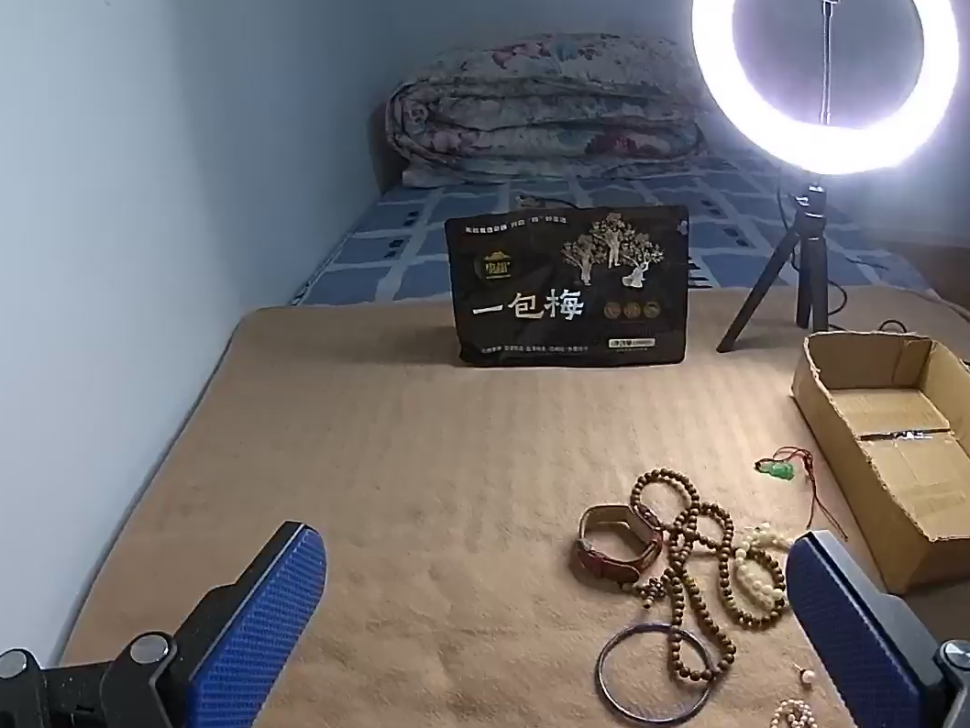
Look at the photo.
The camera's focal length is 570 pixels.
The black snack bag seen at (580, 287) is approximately 0.16 m in width.
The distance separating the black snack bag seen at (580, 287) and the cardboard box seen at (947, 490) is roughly 0.40 m.
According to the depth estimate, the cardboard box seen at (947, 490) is 0.40 m from the camera.
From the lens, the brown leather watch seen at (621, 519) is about 0.41 m away.
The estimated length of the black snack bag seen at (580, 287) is 0.24 m.
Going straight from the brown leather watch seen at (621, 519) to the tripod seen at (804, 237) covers 0.33 m.
